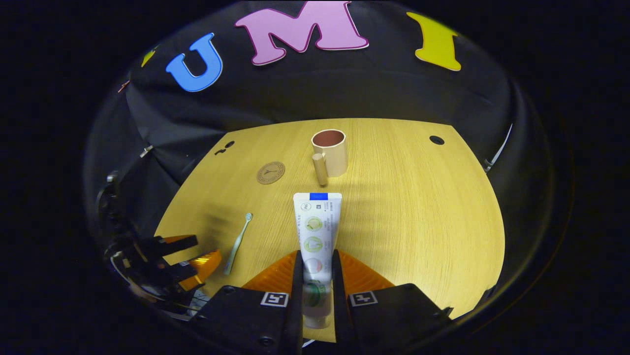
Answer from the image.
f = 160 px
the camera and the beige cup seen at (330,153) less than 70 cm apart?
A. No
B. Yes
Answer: B
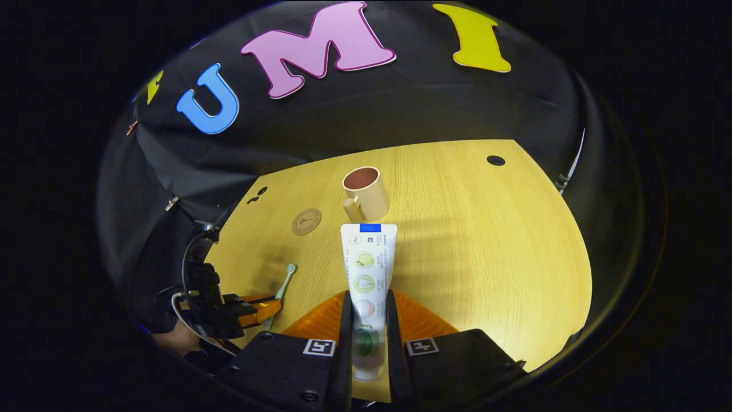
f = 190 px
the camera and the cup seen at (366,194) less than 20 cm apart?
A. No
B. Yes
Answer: A
